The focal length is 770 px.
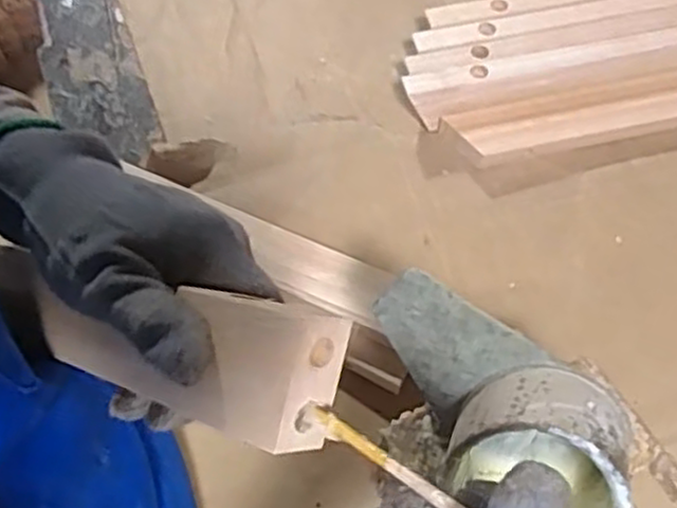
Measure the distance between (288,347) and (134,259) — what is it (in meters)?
0.07

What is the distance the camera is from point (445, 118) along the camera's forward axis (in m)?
0.61

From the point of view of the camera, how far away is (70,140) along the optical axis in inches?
12.47

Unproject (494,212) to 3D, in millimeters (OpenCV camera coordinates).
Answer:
(123, -30, 597)

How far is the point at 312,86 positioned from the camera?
65.3 centimetres

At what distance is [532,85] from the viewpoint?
61.2cm

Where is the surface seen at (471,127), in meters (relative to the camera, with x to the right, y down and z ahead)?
(0.105, -0.095, 0.608)

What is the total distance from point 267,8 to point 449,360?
434mm

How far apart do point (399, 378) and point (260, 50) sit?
0.32 m

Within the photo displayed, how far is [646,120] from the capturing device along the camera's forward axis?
2.028 feet

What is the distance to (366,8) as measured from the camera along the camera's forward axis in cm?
68.8

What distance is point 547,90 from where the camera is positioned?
614 mm

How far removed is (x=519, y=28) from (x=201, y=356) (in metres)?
0.47

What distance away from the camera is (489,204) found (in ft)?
1.97

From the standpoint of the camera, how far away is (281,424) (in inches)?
9.34

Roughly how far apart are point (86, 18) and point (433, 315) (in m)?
0.47

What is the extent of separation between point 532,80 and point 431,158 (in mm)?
98

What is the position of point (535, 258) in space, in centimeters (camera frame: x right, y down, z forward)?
(15.1, 0.6, 57.8)
